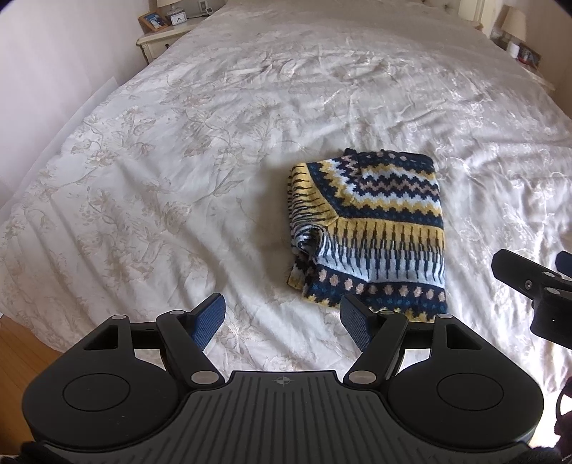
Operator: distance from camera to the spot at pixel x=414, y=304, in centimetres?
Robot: About 26 centimetres
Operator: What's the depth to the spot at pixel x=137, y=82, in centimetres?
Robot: About 60 centimetres
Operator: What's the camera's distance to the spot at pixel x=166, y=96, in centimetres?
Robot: About 55 centimetres
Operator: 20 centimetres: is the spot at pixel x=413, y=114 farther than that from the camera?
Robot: Yes
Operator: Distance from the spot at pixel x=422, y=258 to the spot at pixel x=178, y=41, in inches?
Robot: About 46 inches
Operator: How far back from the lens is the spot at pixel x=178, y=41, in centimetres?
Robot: About 81 centimetres
